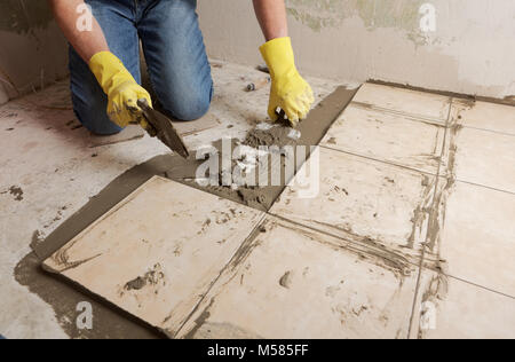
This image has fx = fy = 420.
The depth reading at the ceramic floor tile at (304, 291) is 67.9 cm.
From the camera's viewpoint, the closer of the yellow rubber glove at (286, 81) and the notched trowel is the notched trowel.
